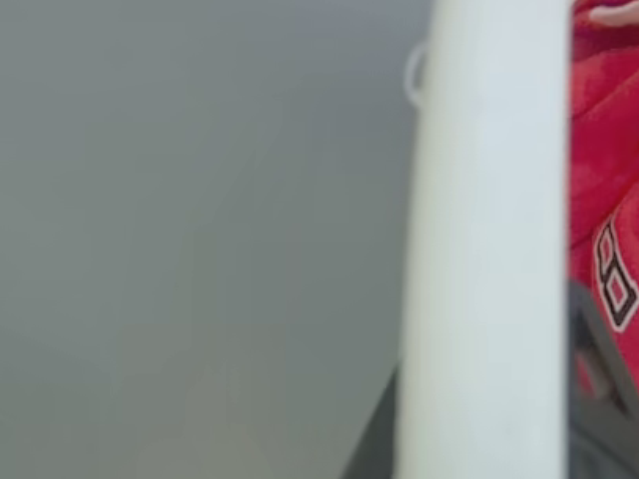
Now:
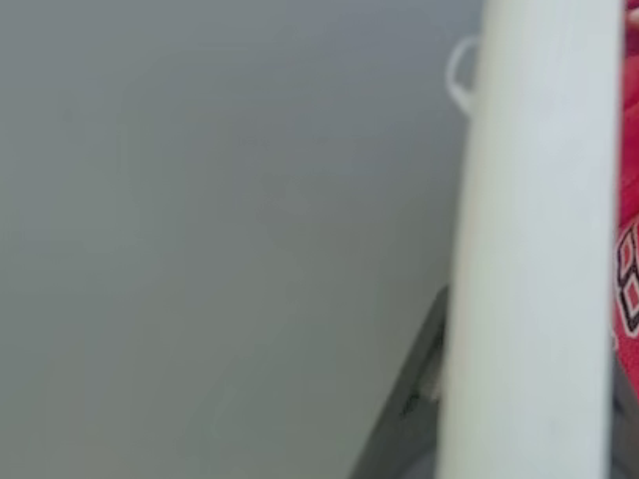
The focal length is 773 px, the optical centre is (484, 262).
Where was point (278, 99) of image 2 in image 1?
[247, 132]
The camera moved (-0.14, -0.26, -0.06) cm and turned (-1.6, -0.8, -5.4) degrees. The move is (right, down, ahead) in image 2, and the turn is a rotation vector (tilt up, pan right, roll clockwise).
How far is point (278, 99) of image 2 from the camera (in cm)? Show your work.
Match in image 1: (247, 132)
Lens distortion: small
With the camera's turn undone = (247, 132) rotated by (1.6, 0.8, 5.4) degrees = (272, 89)
Parallax in y = 89 − 99 = -10 px
Pixels from centre = 89 − 262 = -173 px
Depth = (focal length × move down − pixels from centre × move ahead) ÷ parallax = (773 × (-0.26) − (-173) × (-0.06)) ÷ (-10) = (-200.98 − 10.38) ÷ (-10) = -211.36 ÷ (-10) = 21.1 cm
